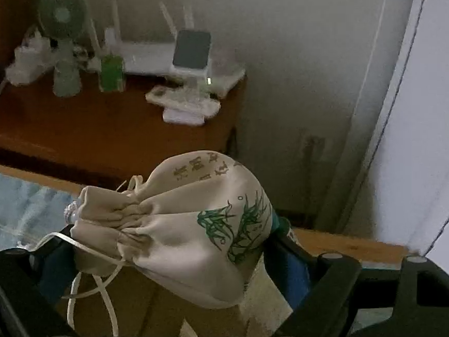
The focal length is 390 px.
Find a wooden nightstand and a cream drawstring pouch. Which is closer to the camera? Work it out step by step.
Wooden nightstand: pixel (92, 137), depth ≈ 63.1 cm
Cream drawstring pouch: pixel (192, 225), depth ≈ 11.6 cm
Comparison: 11.6 < 63.1
Closer to the camera: cream drawstring pouch
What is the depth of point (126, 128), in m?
0.652
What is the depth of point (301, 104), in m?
0.872
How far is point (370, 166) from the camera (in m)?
0.812
